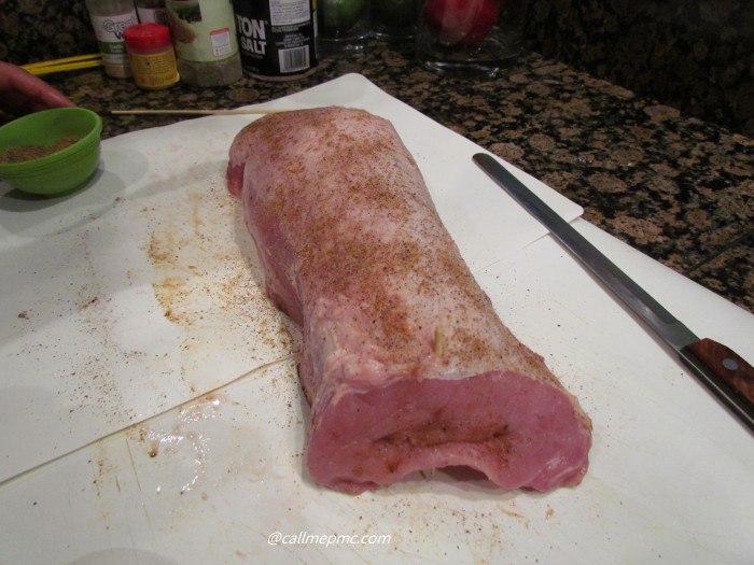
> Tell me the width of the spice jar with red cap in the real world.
I'd say 4.3 cm.
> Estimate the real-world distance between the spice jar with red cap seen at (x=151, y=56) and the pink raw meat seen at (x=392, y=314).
That's roughly 44.2 cm.
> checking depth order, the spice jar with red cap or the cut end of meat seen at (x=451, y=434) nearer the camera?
The cut end of meat, it seems.
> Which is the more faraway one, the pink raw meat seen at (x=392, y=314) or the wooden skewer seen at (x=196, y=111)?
I think the wooden skewer.
